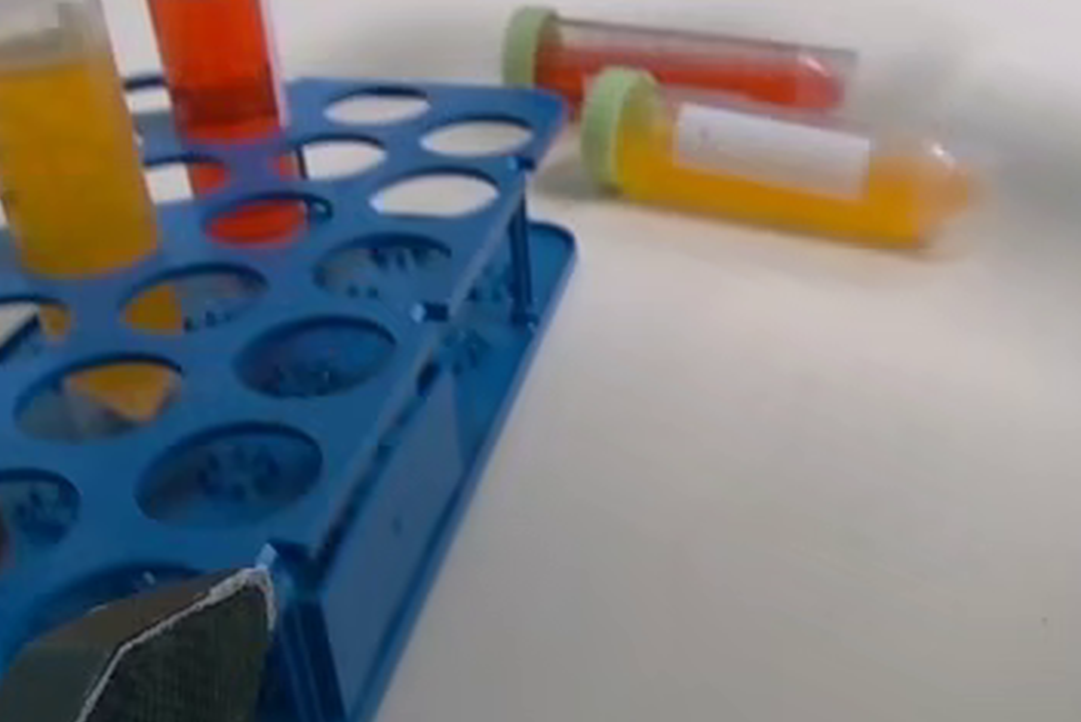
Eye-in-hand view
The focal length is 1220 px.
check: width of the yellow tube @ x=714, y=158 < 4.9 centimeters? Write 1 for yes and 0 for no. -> 1
